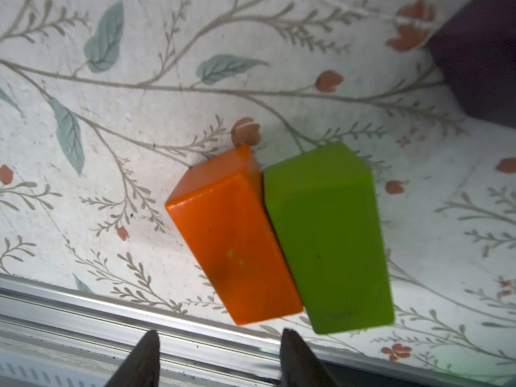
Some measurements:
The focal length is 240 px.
### How far is it from the fingertips to the green brick near (329, 239)?
1. 8 centimetres
2. 6 centimetres
3. 19 centimetres
4. 13 centimetres
2. 6 centimetres

### What is the fingertip distance to the orange brick near (235, 239)?
1. 4 centimetres
2. 3 centimetres
3. 2 centimetres
4. 1 centimetre
1. 4 centimetres

